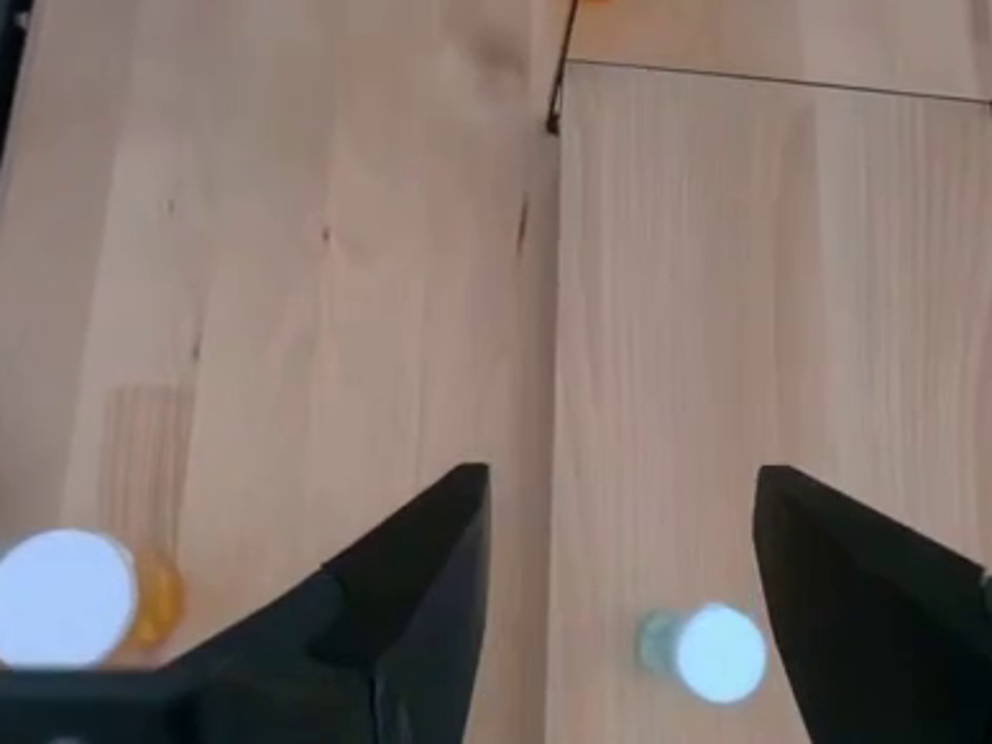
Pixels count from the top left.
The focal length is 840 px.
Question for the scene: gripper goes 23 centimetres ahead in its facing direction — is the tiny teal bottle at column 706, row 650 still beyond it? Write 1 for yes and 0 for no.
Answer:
0
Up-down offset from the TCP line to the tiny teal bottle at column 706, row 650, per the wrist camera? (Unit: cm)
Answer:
10.4 centimetres down
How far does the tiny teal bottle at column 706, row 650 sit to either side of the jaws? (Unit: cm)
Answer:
3.6 centimetres right
